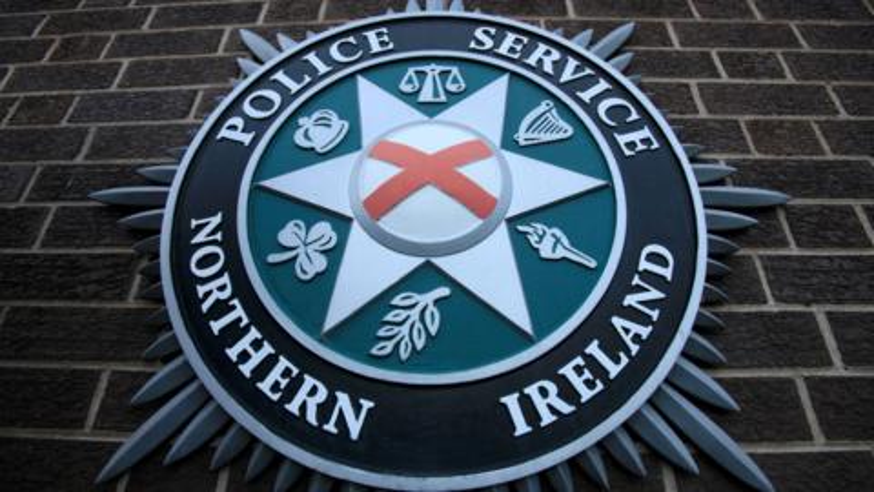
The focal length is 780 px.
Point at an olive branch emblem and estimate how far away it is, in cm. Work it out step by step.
Location: (410, 323)
Edge pixels: (379, 356), (443, 287)
Size in the image = √((443 - 379)² + (356 - 287)²) = 94 px
Actual size ≈ 15.3 cm
Distance = focal length · actual size / size in the image = 780 · 15.3 / 94 = 127.0 cm
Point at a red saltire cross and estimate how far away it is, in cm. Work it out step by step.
Location: (430, 175)
Edge pixels: (365, 199), (494, 197)
Size in the image = √((494 - 365)² + (199 - 197)²) = 129 px
Actual size ≈ 23.0 cm
Distance = focal length · actual size / size in the image = 780 · 23.0 / 129 = 139.1 cm
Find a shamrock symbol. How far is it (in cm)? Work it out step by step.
Location: (304, 248)
Edge pixels: (270, 263), (334, 232)
Size in the image = √((334 - 270)² + (263 - 232)²) = 71 px
Actual size ≈ 12.2 cm
Distance = focal length · actual size / size in the image = 780 · 12.2 / 71 = 134.0 cm
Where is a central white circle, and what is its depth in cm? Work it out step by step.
Location: (430, 188)
Edge pixels: (352, 194), (510, 183)
Size in the image = √((510 - 352)² + (194 - 183)²) = 158 px
Actual size ≈ 28.0 cm
Distance = focal length · actual size / size in the image = 780 · 28.0 / 158 = 138.2 cm
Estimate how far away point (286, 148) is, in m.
1.446
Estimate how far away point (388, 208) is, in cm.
134.8
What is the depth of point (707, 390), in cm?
123.3
